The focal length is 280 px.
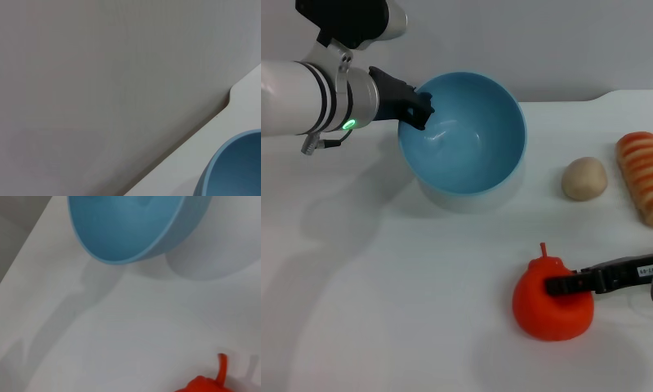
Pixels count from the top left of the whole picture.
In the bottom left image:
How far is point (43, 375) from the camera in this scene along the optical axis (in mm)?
401

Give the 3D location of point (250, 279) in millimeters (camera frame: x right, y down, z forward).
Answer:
(112, -14, 262)

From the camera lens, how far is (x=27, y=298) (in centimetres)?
54.5

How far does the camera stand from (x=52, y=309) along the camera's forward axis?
1.517 ft

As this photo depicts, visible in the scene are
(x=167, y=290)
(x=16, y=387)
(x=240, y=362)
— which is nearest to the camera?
(x=240, y=362)

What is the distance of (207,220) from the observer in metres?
0.328

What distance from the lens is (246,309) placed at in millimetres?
253

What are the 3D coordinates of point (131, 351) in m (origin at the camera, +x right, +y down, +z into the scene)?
(0.001, 0.063, 0.316)

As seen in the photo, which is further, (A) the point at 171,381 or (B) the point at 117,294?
(B) the point at 117,294

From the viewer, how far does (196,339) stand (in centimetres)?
27.1

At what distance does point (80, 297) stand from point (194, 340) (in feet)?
0.692

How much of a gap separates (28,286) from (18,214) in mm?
550

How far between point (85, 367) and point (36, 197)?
0.671 meters

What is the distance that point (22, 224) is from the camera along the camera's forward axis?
1.029m

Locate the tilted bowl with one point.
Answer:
[126, 224]

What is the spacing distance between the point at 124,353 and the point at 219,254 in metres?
0.149

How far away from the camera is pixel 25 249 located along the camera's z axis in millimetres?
664

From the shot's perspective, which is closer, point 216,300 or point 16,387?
point 216,300
